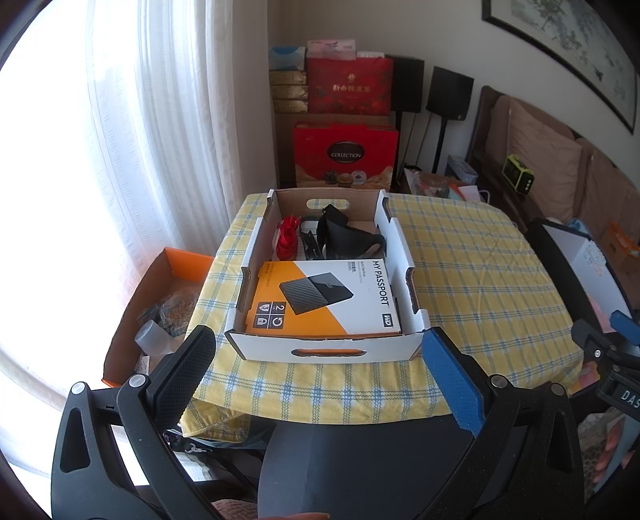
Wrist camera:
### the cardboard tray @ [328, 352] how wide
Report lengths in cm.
18cm.

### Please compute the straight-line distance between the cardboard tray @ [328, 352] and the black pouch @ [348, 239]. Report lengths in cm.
15cm.

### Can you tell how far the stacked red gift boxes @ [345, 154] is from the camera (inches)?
28in.

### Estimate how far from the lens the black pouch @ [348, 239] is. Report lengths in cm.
32cm.

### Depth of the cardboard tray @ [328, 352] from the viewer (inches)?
9in.

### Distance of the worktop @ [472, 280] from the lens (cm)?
32cm.

